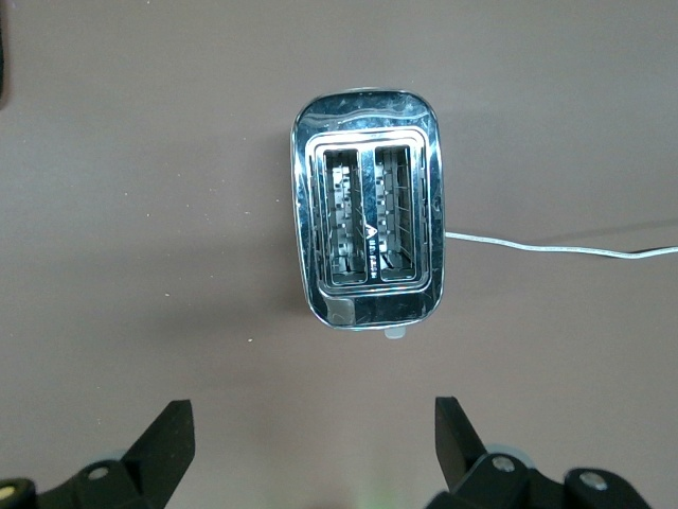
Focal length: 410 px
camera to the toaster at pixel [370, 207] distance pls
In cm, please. 42.0cm from the camera.
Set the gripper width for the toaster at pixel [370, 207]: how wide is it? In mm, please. Roughly 153mm.
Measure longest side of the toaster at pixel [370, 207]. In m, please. It measures roughly 0.246m.
